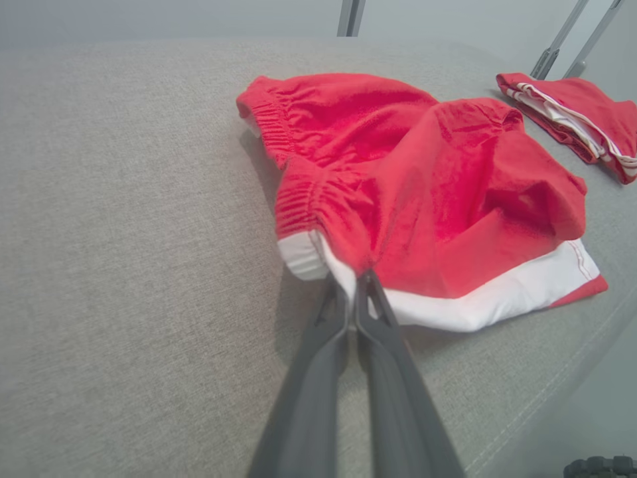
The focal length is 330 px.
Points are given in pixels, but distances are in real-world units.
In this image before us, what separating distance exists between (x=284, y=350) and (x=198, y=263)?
0.217ft

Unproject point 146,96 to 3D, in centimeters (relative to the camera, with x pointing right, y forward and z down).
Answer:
(-13.2, 26.8, -10.9)

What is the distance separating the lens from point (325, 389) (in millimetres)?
65

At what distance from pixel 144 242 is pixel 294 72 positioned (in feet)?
0.761

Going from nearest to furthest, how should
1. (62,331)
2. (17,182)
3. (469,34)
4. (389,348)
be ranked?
(389,348)
(62,331)
(17,182)
(469,34)

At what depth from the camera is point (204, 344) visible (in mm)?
157

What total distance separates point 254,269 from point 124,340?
6.7cm

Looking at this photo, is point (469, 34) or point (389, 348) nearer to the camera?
point (389, 348)

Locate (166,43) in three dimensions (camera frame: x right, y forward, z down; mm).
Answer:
(-147, 338, -191)

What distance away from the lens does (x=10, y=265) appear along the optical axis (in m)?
0.166

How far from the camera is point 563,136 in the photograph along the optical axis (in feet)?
1.139

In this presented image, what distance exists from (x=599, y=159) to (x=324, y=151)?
35.1 centimetres

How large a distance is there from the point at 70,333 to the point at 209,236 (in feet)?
0.250

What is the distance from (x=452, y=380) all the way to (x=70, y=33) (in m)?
0.725

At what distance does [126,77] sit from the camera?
28.3 cm

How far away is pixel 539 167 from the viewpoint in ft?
0.726

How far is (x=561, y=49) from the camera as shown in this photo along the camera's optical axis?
3.675ft

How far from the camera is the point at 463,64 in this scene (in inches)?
18.04

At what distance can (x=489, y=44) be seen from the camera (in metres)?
0.996

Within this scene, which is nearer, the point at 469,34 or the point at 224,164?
the point at 224,164

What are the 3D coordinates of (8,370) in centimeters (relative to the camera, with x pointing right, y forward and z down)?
(-12.7, 13.9, 5.4)

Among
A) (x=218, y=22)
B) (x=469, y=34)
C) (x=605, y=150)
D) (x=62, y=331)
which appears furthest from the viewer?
(x=469, y=34)
